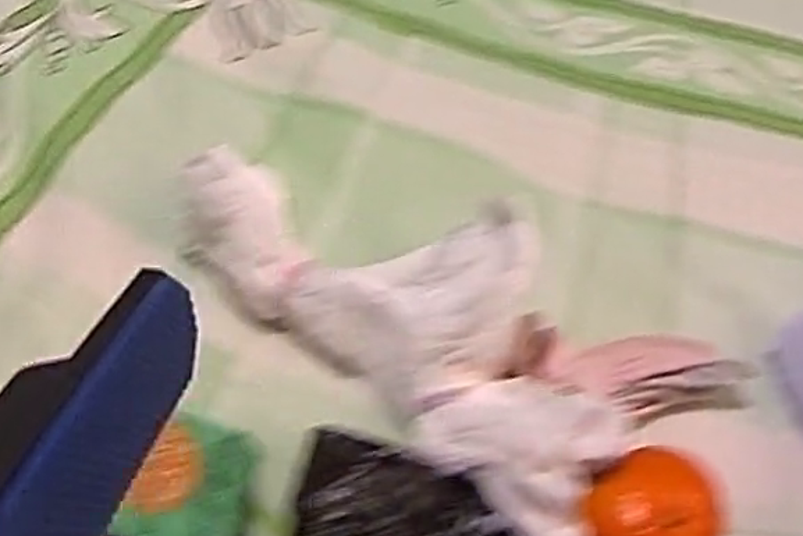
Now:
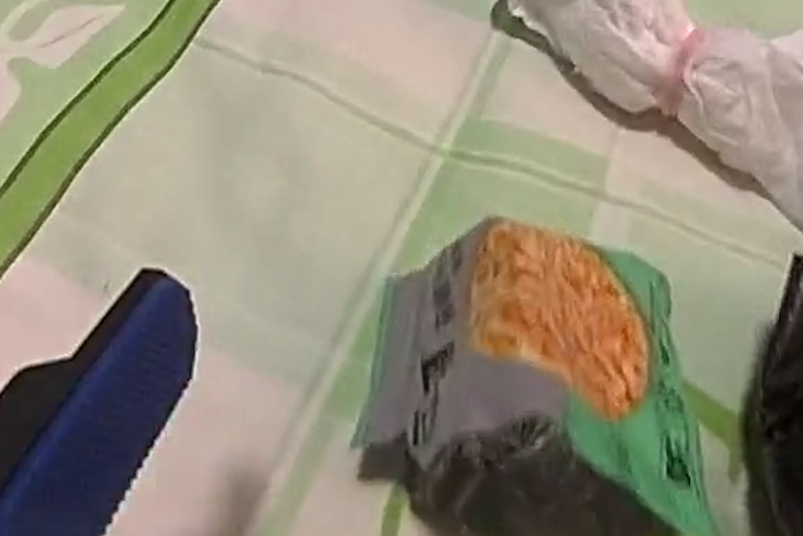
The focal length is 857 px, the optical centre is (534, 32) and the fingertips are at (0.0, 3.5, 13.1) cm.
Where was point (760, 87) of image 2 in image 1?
[340, 305]
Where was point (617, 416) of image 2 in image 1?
[152, 513]
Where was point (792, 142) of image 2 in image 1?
[370, 344]
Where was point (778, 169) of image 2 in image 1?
[363, 363]
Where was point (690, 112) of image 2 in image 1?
[298, 322]
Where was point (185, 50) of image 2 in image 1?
out of view
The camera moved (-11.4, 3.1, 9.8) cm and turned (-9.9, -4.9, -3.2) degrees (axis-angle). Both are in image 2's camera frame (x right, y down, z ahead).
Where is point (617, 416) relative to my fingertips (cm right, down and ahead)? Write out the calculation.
In image 1: (152, 513)
Lens distortion: too large to triangulate
Depth by eye ≈ 13.7 cm
Right of the camera ≈ 1.4 cm
Down from the camera ≈ 6.6 cm
From the fingertips = (right, down, depth) − fingertips = (1.4, 6.6, 13.7) − (0.0, 3.5, 13.1) = (1.4, 3.1, 0.6) cm
Is that point where the fingertips would close? no
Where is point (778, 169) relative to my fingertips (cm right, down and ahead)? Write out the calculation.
In image 1: (363, 363)
Lens distortion: too large to triangulate
Depth by eye ≈ 23.3 cm
Right of the camera ≈ 6.9 cm
Down from the camera ≈ 3.9 cm
From the fingertips = (right, down, depth) − fingertips = (6.9, 3.9, 23.3) − (0.0, 3.5, 13.1) = (6.9, 0.4, 10.2) cm
Is that point where the fingertips would close? no
